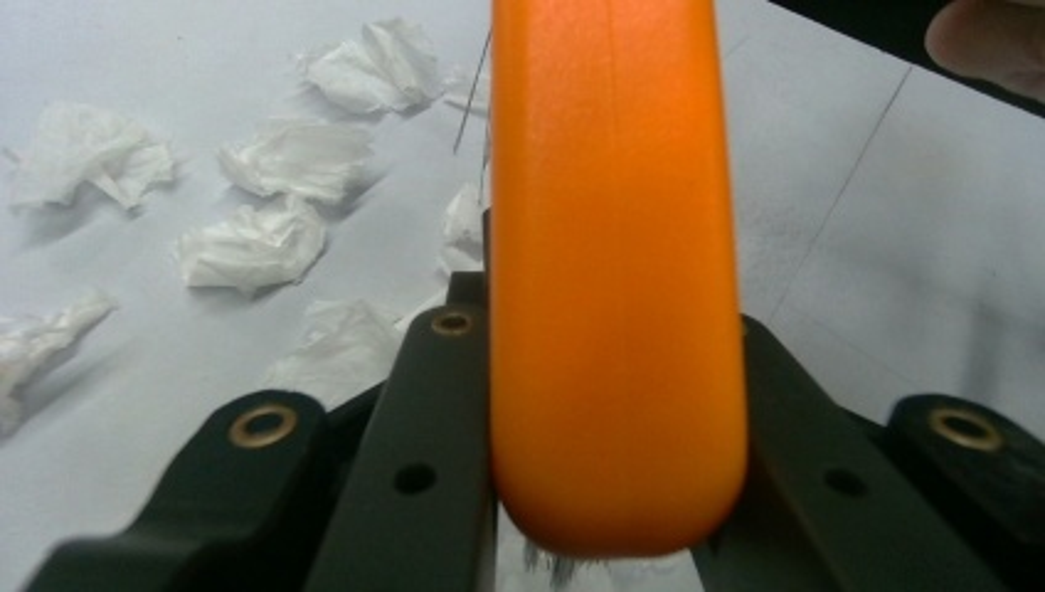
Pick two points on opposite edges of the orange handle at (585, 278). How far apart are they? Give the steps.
Physical size ≈ 2.9 cm
Edges: (491, 278), (733, 278)
Size in pixels = 733 - 491 = 242 px
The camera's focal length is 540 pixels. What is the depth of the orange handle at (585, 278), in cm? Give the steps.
Depth = focal length * physical size / size in pixels = 540 * 2.9 / 242 = 6.5 cm
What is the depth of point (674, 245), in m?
0.063
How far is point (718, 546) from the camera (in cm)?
7.0
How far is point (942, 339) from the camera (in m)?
0.212
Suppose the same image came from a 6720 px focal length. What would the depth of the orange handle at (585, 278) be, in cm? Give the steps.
Depth = focal length * physical size / size in pixels = 6720 * 2.9 / 242 = 80.5 cm
